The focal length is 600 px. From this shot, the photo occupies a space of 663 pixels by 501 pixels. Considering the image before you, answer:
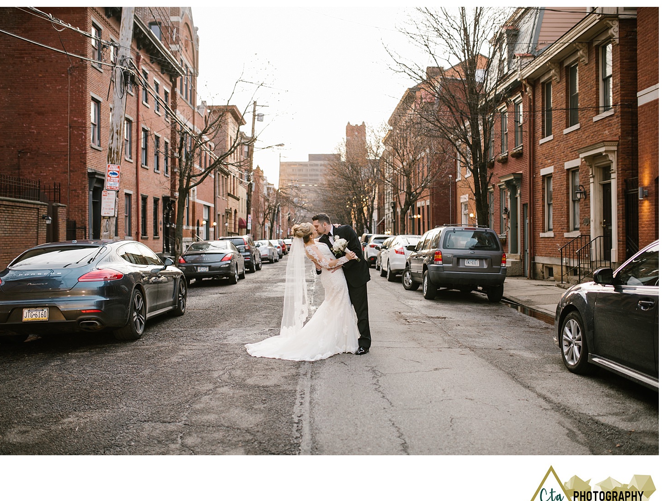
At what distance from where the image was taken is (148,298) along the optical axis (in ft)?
29.8

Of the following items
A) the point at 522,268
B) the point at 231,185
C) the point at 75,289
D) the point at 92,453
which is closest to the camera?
the point at 92,453

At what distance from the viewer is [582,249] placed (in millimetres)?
17122

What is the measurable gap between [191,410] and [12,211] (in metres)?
13.9

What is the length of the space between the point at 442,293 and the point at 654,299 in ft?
36.7

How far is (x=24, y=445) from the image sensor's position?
4180mm

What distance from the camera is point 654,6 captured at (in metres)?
5.84

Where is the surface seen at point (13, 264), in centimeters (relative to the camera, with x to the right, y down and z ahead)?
(-423, 18, 790)

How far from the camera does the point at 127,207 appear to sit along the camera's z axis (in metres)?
27.3

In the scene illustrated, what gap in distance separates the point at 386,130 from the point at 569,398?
31549 millimetres

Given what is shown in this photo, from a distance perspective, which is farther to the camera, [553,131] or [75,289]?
[553,131]

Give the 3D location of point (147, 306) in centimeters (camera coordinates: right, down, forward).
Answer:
(-279, 86, 905)

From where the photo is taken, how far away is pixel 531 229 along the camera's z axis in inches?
853

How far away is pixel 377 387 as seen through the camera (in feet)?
18.9

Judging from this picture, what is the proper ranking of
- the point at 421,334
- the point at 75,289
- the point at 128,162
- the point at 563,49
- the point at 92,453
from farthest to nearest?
1. the point at 128,162
2. the point at 563,49
3. the point at 421,334
4. the point at 75,289
5. the point at 92,453

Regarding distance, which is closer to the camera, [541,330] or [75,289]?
[75,289]

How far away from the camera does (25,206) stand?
1702 cm

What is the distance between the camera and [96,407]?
5104 mm

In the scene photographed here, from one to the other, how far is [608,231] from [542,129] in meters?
5.66

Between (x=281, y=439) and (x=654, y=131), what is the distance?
1264cm

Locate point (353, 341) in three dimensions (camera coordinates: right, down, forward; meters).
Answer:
(0.27, 1.15, 7.56)

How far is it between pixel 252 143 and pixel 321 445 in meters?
23.3

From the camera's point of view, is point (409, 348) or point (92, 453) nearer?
point (92, 453)
